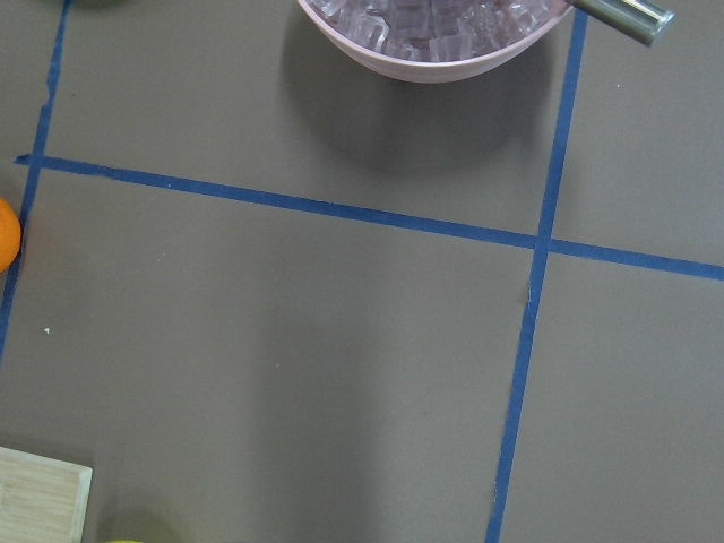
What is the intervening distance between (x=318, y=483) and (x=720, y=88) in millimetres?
426

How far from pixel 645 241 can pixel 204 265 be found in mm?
337

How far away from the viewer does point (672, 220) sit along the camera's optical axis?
389 mm

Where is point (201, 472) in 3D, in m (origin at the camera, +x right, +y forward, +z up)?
(-0.124, 0.404, -0.157)

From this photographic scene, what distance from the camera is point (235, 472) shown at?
403 millimetres

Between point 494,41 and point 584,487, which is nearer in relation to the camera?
point 494,41

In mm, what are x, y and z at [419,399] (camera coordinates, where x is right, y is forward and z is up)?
(43, 396, -99)

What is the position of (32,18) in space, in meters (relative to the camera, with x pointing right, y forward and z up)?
(-0.272, 0.428, 0.207)

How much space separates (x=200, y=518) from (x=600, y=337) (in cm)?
33.4

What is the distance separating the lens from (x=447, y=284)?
39.8cm

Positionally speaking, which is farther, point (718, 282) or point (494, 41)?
point (718, 282)

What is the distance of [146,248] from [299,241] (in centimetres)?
12.2

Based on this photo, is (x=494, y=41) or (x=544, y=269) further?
(x=544, y=269)

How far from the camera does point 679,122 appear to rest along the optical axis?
0.391 m

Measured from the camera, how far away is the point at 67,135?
42.2cm

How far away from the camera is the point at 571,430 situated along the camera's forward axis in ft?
1.272

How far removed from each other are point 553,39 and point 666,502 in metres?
0.357

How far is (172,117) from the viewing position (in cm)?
41.7

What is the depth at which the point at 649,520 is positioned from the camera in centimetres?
38.2

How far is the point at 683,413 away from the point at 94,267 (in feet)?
1.523

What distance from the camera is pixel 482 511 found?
0.390 metres
